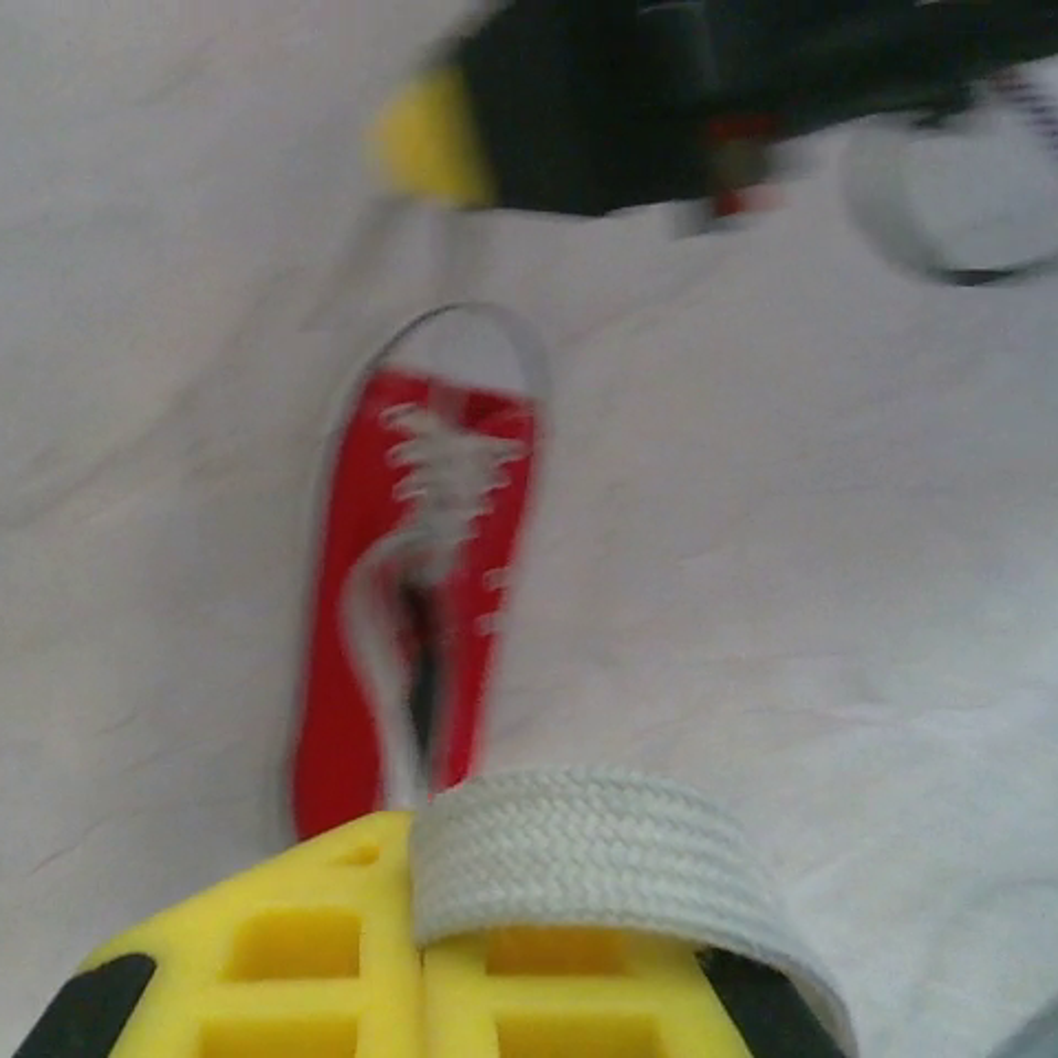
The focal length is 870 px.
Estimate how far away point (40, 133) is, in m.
0.404
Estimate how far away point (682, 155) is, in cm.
17.9
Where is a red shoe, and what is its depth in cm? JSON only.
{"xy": [435, 457], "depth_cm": 33.7}
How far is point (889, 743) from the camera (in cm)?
39.4
